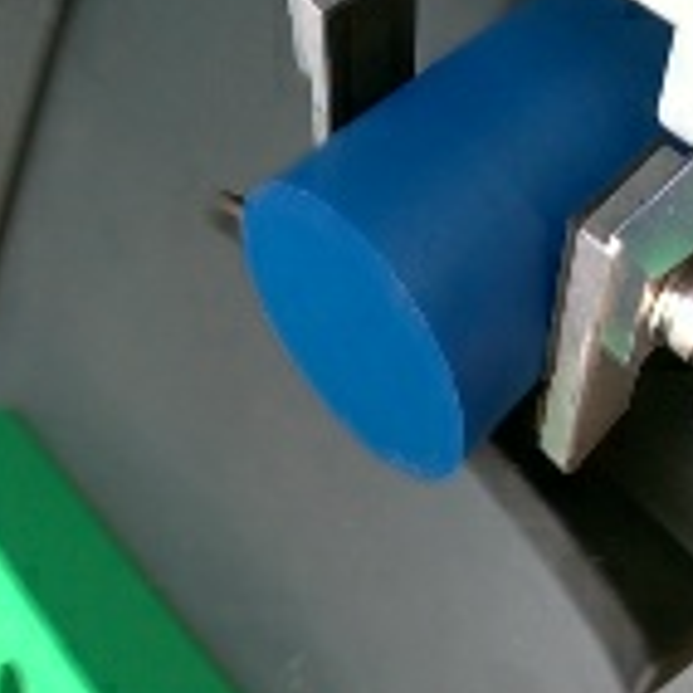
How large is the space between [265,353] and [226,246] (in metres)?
0.037

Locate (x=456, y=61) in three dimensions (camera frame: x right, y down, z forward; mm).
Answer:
(21, -40, 146)

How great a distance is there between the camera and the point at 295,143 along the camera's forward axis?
10.65 inches

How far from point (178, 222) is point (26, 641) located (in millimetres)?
127

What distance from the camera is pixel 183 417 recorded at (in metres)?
0.295

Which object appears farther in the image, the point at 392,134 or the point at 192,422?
the point at 192,422

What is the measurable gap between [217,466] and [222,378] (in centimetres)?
2.4

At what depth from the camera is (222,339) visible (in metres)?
0.285

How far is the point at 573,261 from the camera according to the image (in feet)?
0.369

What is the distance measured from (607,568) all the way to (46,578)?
21.6cm

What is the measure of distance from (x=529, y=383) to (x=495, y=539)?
86mm

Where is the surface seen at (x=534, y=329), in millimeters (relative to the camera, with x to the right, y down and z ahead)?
(32, -2, 128)

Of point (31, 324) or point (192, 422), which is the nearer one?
point (192, 422)

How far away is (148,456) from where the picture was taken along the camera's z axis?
12.05 inches

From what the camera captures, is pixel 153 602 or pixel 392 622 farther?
pixel 153 602

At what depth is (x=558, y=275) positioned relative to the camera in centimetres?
12.9

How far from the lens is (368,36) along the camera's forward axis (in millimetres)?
153

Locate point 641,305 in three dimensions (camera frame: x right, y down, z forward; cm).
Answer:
(4.3, -0.5, 10.8)

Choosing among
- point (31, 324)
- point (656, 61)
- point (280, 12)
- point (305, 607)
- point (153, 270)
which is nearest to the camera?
point (656, 61)

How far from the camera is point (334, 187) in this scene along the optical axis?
0.127 metres

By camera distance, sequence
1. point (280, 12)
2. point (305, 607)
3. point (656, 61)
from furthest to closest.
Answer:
point (280, 12) → point (305, 607) → point (656, 61)

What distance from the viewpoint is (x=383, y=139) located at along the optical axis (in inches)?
5.22

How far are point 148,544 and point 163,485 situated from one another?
19mm
